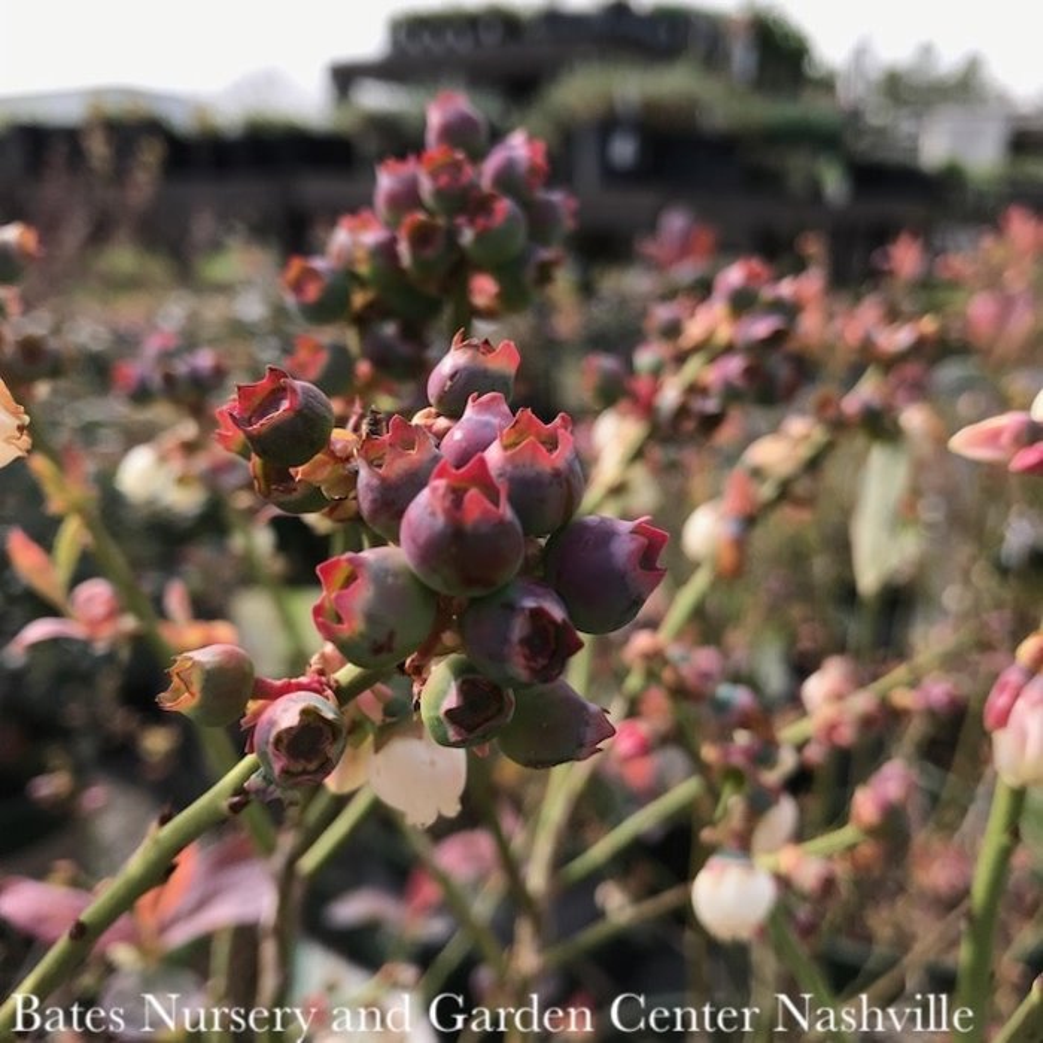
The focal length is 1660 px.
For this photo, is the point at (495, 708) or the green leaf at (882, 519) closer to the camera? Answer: The point at (495, 708) is nearer.
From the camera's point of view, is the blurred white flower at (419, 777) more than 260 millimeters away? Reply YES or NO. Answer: NO.
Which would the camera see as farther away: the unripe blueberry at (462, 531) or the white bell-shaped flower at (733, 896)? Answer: The white bell-shaped flower.
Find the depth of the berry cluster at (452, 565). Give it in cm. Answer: About 10.5 centimeters from the camera.
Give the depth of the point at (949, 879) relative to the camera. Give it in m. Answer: Close to 0.286 meters.
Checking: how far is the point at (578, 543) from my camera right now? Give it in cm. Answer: The camera is 10.9 centimeters from the point at (578, 543).
